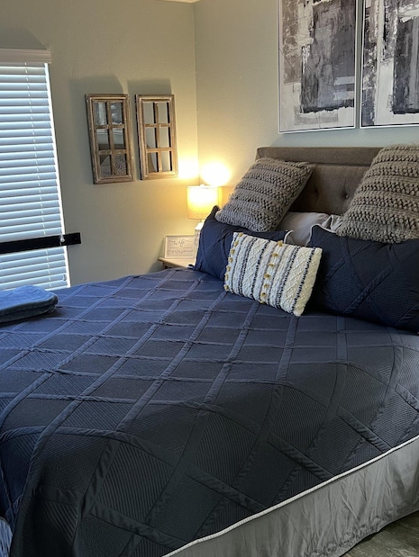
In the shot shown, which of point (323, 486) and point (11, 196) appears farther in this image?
point (11, 196)

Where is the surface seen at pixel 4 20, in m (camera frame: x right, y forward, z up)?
(-1.26, 3.55, 1.59)

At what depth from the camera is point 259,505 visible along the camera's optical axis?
1781mm

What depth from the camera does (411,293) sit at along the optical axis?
2250 mm

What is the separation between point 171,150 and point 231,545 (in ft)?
10.5

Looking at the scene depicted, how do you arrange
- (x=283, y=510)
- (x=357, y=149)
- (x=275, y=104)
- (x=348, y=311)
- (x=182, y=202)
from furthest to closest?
(x=182, y=202) > (x=275, y=104) > (x=357, y=149) > (x=348, y=311) > (x=283, y=510)

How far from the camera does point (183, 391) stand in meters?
1.86

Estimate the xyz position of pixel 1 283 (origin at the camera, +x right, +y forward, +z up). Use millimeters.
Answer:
(-1395, 3813, -37)

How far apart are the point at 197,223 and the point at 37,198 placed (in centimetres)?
126

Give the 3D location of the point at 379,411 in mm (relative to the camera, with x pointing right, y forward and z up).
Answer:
(599, 1993, -469)

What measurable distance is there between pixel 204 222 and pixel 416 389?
1.80 metres

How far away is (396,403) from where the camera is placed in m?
2.04

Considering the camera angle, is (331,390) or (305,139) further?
(305,139)

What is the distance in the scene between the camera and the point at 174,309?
276cm

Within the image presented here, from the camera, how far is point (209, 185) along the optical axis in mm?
4302

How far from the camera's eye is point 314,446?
186cm

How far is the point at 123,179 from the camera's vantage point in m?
4.13

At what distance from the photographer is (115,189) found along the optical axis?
4.14 metres

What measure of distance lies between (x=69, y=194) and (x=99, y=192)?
222mm

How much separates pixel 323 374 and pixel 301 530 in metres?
0.53

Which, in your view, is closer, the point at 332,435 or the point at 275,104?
the point at 332,435

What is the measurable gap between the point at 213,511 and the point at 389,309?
3.67 feet

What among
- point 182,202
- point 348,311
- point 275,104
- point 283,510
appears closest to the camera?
point 283,510
